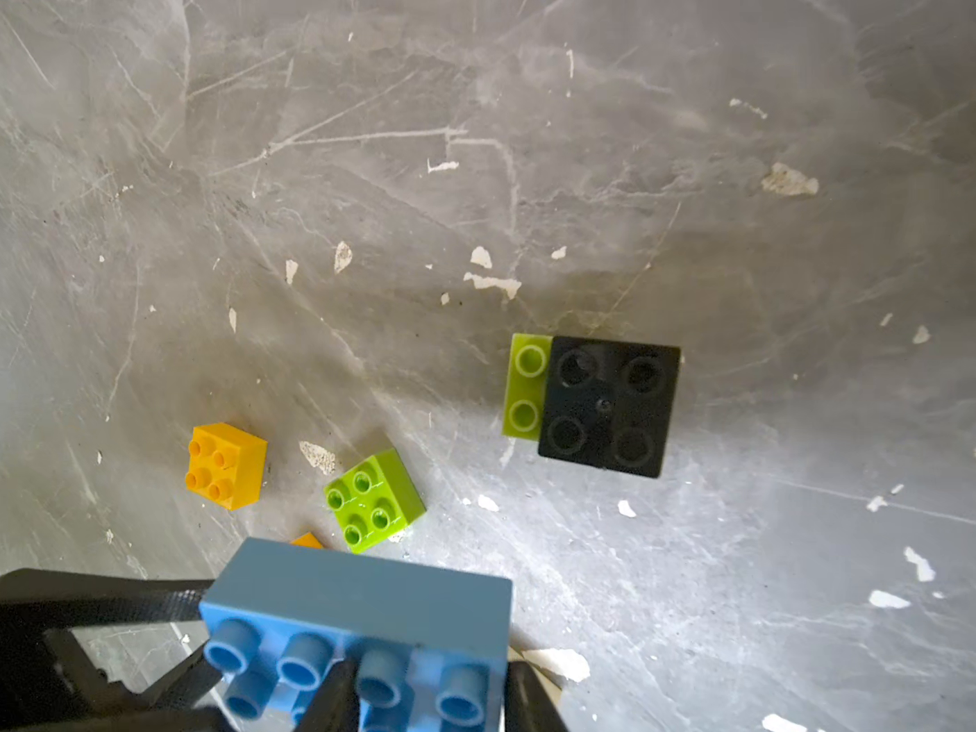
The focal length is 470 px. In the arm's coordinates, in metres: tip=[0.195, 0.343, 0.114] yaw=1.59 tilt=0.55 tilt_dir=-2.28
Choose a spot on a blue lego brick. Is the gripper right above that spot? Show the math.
Blue lego brick: pixel (298, 609)
Spot straight below the gripper: (424, 686)
Gap right in the picture ≈ -0.025 m
Gap up in the picture ≈ 0.013 m
Picture right, in the arm's axes = (cos(yaw), sin(yaw)) = (cos(1.59), sin(1.59)) = (-0.019, 1.000)
Picture up, in the arm's axes = (-sin(yaw), cos(yaw)) = (-1.000, -0.019)
Move = gap right * picture right + gap up * picture up = -0.025 * (-0.019, 1.000) + 0.013 * (-1.000, -0.019) = (-0.013, -0.025) m
New position = tip + move = (0.195, 0.343) + (-0.013, -0.025) = (0.182, 0.318) m
Distance to move = sqrt((-0.013)^2 + (-0.025)^2) = 0.028 m
Lined up (within 0.02 m)? 0.028 >= 0.02, so no
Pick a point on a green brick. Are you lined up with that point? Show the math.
Green brick: pixel (372, 498)
Spot straight below the gripper: (424, 686)
Gap right in the picture ≈ -0.064 m
Gap up in the picture ≈ 0.007 m
Picture right, in the arm's axes = (cos(yaw), sin(yaw)) = (cos(1.59), sin(1.59)) = (-0.019, 1.000)
Picture up, in the arm's axes = (-sin(yaw), cos(yaw)) = (-1.000, -0.019)
Move = gap right * picture right + gap up * picture up = -0.064 * (-0.019, 1.000) + 0.007 * (-1.000, -0.019) = (-0.006, -0.064) m
New position = tip + move = (0.195, 0.343) + (-0.006, -0.064) = (0.189, 0.279) m
Distance to move = sqrt((-0.006)^2 + (-0.064)^2) = 0.064 m
Lined up (within 0.02 m)? 0.064 >= 0.02, so no
